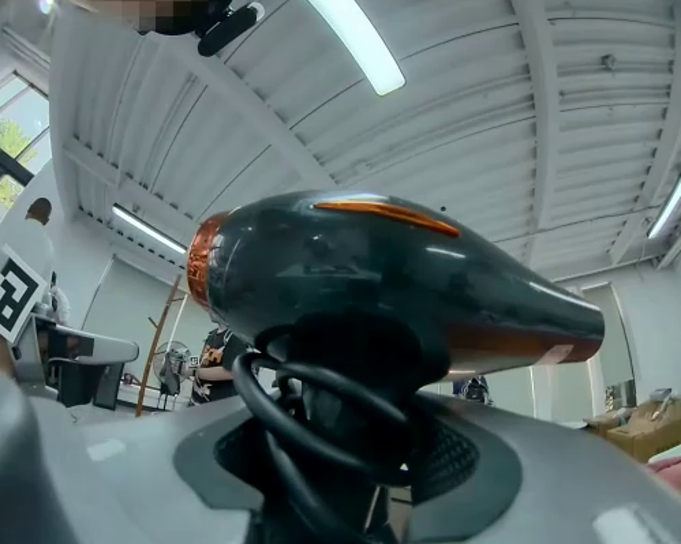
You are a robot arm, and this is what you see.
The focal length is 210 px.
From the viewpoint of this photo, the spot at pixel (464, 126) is 1281 millimeters away.
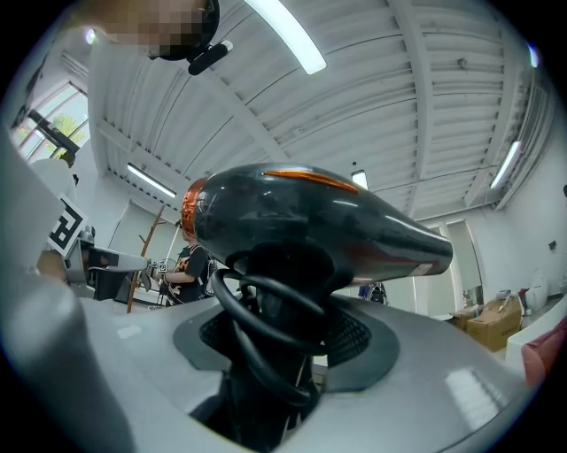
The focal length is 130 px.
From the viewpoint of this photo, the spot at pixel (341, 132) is 1387 millimeters away.
